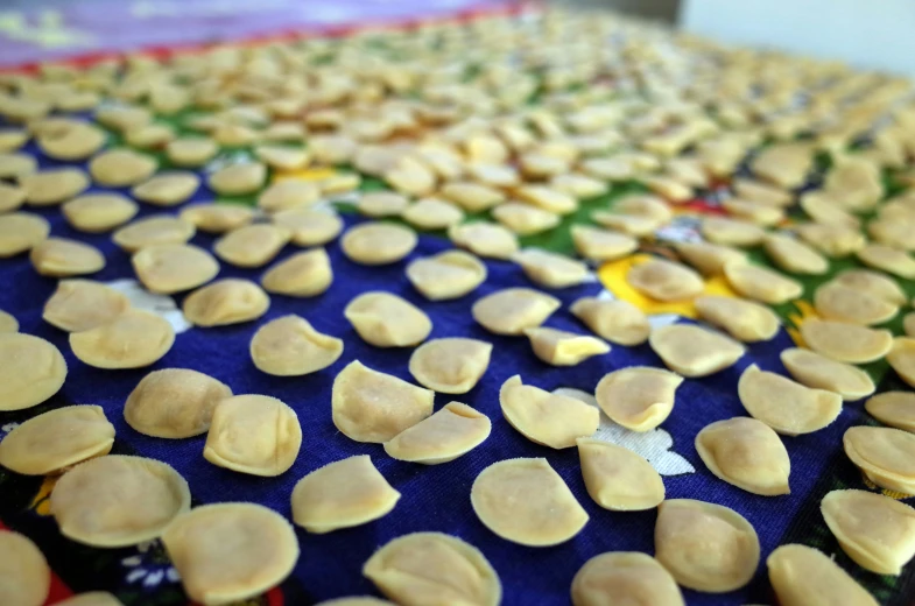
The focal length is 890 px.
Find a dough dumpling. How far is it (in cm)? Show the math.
Pixel: (527, 502)
Edge pixels: (473, 481), (583, 526)
Apparent size = sqrt((583 - 473)^2 + (526 - 481)^2) = 119 px
True size: about 3.9 cm
Distance = focal length * true size / apparent size = 890 * 3.9 / 119 = 29.2 cm
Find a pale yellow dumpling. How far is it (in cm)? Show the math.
Pixel: (118, 500)
Edge pixels: (51, 508), (189, 492)
Apparent size = sqrt((189 - 51)^2 + (508 - 492)^2) = 139 px
True size: about 4.4 cm
Distance = focal length * true size / apparent size = 890 * 4.4 / 139 = 28.2 cm
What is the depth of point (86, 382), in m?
0.34
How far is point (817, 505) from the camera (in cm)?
30.9
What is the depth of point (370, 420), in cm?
32.6
